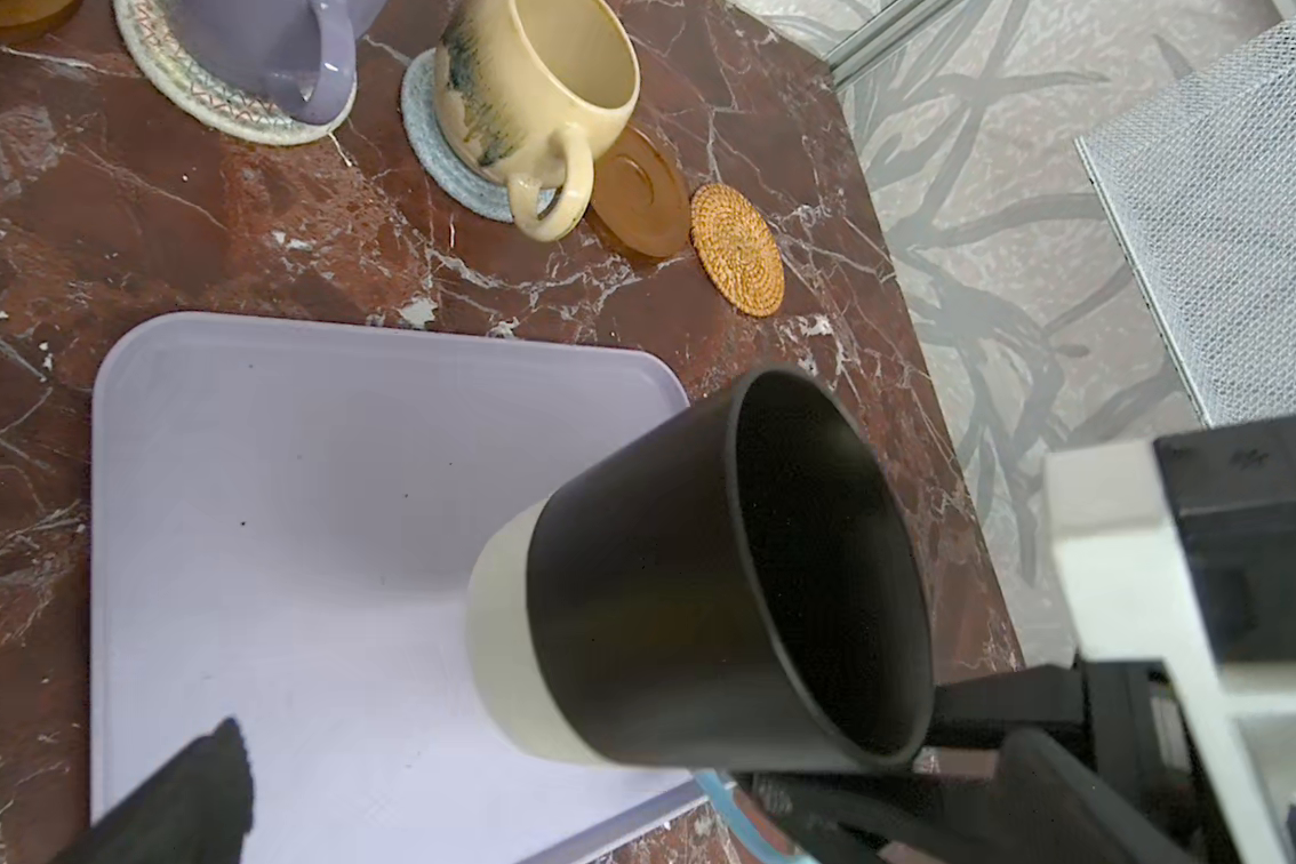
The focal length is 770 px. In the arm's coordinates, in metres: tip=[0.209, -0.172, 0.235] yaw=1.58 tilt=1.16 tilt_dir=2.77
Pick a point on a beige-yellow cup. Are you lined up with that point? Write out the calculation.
Beige-yellow cup: at (557, 117)
Where the gripper would land, going straight down: (131, 830)
Gap right in the image ≈ 0.085 m
Gap up in the image ≈ 0.276 m
Image right, in the arm's axes = (cos(yaw), sin(yaw)) = (cos(1.58), sin(1.58)) = (-0.009, 1.000)
Image up, in the arm's axes = (-sin(yaw), cos(yaw)) = (-1.000, -0.009)
Move = gap right · image right + gap up · image up = 0.085 · (-0.009, 1.000) + 0.276 · (-1.000, -0.009) = (-0.277, 0.083) m
Target = tip + move = (0.209, -0.172) + (-0.277, 0.083) = (-0.068, -0.089) m
Distance to move = √((-0.277)² + 0.083²) = 0.289 m
Lined up (within 0.02 m)? 0.289 ≥ 0.02, so no
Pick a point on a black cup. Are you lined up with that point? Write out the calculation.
Black cup: at (694, 602)
Where the gripper would land, going straight down: (131, 830)
Gap right in the image ≈ 0.057 m
Gap up in the image ≈ 0.036 m
Image right, in the arm's axes = (cos(yaw), sin(yaw)) = (cos(1.58), sin(1.58)) = (-0.009, 1.000)
Image up, in the arm's axes = (-sin(yaw), cos(yaw)) = (-1.000, -0.009)
Move = gap right · image right + gap up · image up = 0.057 · (-0.009, 1.000) + 0.036 · (-1.000, -0.009) = (-0.037, 0.057) m
Target = tip + move = (0.209, -0.172) + (-0.037, 0.057) = (0.172, -0.115) m
Distance to move = √((-0.037)² + 0.057²) = 0.068 m
Lined up (within 0.02 m)? 0.068 ≥ 0.02, so no
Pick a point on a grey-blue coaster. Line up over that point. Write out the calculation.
Grey-blue coaster: at (457, 178)
Where the gripper would land, going straight down: (131, 830)
Gap right in the image ≈ 0.075 m
Gap up in the image ≈ 0.287 m
Image right, in the arm's axes = (cos(yaw), sin(yaw)) = (cos(1.58), sin(1.58)) = (-0.009, 1.000)
Image up, in the arm's axes = (-sin(yaw), cos(yaw)) = (-1.000, -0.009)
Move = gap right · image right + gap up · image up = 0.075 · (-0.009, 1.000) + 0.287 · (-1.000, -0.009) = (-0.288, 0.072) m
Target = tip + move = (0.209, -0.172) + (-0.288, 0.072) = (-0.079, -0.100) m
Distance to move = √((-0.288)² + 0.072²) = 0.297 m
Lined up already (within 0.02 m)? 0.297 ≥ 0.02, so no
